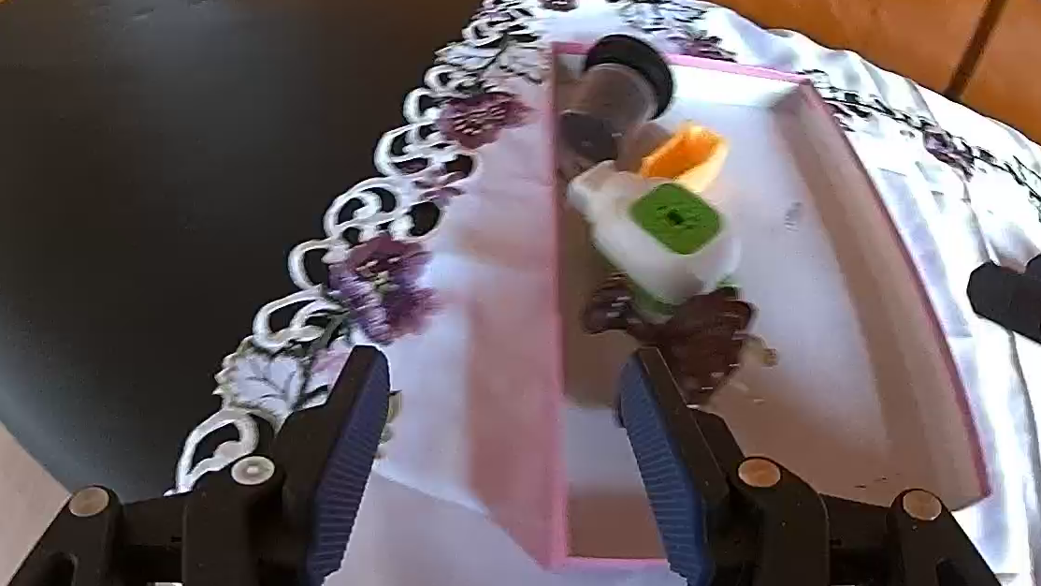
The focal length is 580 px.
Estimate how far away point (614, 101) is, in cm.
29.0
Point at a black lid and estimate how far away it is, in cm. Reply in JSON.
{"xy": [628, 51], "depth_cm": 30.6}
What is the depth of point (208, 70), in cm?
37.7
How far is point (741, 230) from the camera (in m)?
0.287
